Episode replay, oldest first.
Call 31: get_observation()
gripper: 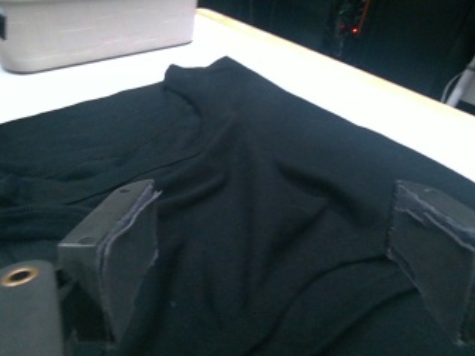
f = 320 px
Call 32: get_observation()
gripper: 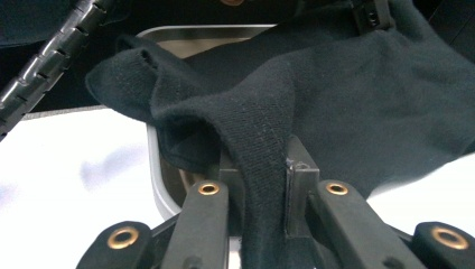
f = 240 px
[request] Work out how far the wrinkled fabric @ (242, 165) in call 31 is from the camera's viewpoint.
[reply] 0.242 m
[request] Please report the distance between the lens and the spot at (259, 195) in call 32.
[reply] 0.078 m
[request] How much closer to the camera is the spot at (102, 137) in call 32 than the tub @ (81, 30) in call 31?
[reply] 0.124 m
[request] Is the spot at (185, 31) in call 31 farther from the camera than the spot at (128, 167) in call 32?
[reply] Yes
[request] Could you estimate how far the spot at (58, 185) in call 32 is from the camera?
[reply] 0.190 m
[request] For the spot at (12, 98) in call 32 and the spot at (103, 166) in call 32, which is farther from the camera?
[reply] The spot at (103, 166) in call 32
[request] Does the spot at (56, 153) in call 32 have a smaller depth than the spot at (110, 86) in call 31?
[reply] Yes
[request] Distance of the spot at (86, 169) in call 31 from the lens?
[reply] 0.230 m
